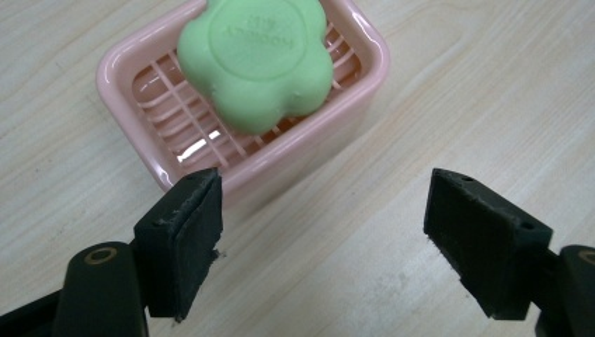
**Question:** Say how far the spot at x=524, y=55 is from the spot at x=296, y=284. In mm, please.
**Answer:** 195

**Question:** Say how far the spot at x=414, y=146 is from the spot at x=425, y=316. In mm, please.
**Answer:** 90

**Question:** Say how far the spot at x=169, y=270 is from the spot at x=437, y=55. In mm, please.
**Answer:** 186

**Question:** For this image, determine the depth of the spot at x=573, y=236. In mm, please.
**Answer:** 170

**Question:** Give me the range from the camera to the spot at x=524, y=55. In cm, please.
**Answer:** 18.8

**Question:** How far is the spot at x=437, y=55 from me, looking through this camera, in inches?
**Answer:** 7.2

